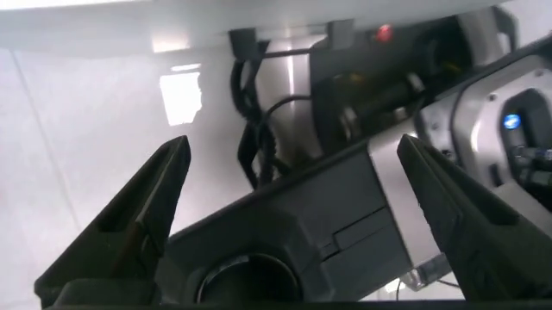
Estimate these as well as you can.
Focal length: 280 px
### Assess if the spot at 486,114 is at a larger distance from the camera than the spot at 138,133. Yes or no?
no

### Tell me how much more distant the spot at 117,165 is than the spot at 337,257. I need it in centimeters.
31.0 cm

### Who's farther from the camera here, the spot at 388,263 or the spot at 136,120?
the spot at 136,120

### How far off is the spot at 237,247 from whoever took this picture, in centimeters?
24.8 cm

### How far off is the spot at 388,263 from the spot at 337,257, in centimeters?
5.8 cm

